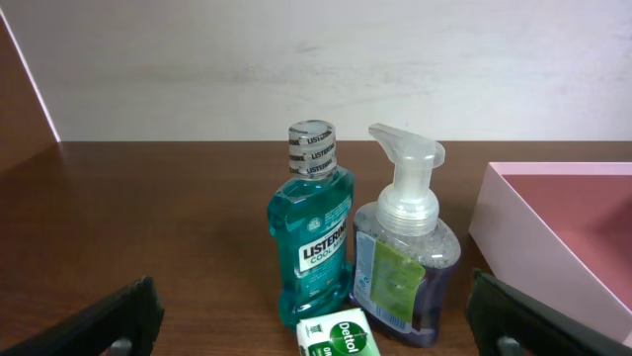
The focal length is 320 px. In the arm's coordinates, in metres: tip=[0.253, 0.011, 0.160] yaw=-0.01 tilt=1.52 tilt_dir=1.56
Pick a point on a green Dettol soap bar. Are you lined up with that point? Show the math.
Green Dettol soap bar: pixel (334, 334)
Spot straight below the gripper: below the image
Error right in the image ≈ 0.011 m
Error up in the image ≈ 0.084 m
Image right, in the arm's axes = (cos(yaw), sin(yaw)) = (cos(-0.01), sin(-0.01)) = (1.000, -0.010)
Image up, in the arm's axes = (-sin(yaw), cos(yaw)) = (0.010, 1.000)
Move = error right · image right + error up · image up = 0.011 · (1.000, -0.010) + 0.084 · (0.010, 1.000) = (0.012, 0.084) m
Target = tip + move = (0.253, 0.011) + (0.012, 0.084) = (0.265, 0.095) m
Length of the move = √(0.012² + 0.084²) = 0.085 m
Lined up (within 0.02 m)? 0.085 ≥ 0.02, so no
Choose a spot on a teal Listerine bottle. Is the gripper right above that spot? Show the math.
Teal Listerine bottle: pixel (312, 201)
Spot straight below the gripper: below the image
Error right in the image ≈ -0.003 m
Error up in the image ≈ 0.113 m
Image right, in the arm's axes = (cos(yaw), sin(yaw)) = (cos(-0.01), sin(-0.01)) = (1.000, -0.010)
Image up, in the arm's axes = (-sin(yaw), cos(yaw)) = (0.010, 1.000)
Move = error right · image right + error up · image up = -0.003 · (1.000, -0.010) + 0.113 · (0.010, 1.000) = (-0.002, 0.113) m
Target = tip + move = (0.253, 0.011) + (-0.002, 0.113) = (0.251, 0.124) m
Length of the move = √((-0.002)² + 0.113²) = 0.113 m
Lined up (within 0.02 m)? 0.113 ≥ 0.02, so no
